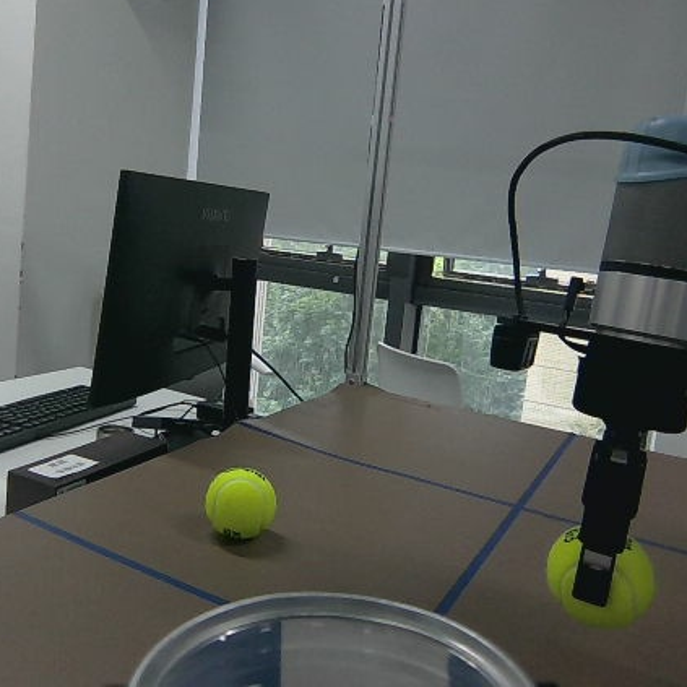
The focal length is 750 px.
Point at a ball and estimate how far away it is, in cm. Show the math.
Pixel: (239, 496)
Edge pixels: (241, 468), (241, 540)
Apparent size = 540 − 468 = 72 px
Real size ≈ 6.6 cm
Distance from the camera = focal length × real size ÷ apparent size = 750 × 6.6 ÷ 72 = 68.8 cm
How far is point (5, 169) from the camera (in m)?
2.192
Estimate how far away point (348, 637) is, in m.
0.423
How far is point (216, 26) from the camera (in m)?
2.717
